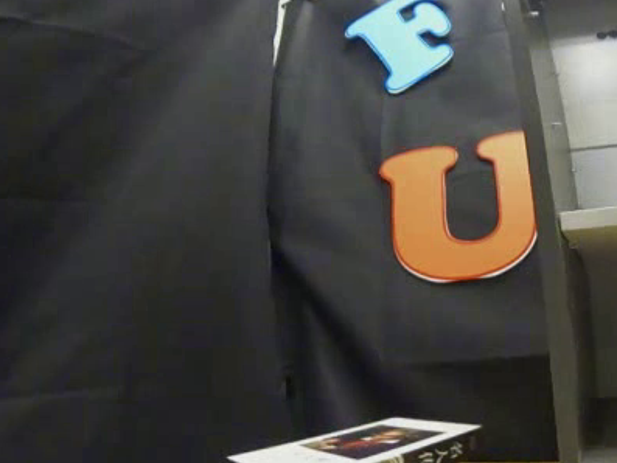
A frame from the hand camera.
1. Estimate the camera's range to the surface at [168, 187]. (Unit: metres) Leave out the unit.
0.903
2. Is it the surface at [230, 379] or the surface at [608, 87] that's closer to the camera?
surface at [608, 87]
3. Determine whether the surface at [426, 173] or the surface at [157, 424] is closer to the camera.
surface at [157, 424]
4. The surface at [157, 424] is how far from the surface at [230, 379]? (Unit: metres) Leave out the unit.
0.164
5. how far between the surface at [482, 10] and the surface at [168, 187]
(Unit: metres) Leave out the unit.
0.742
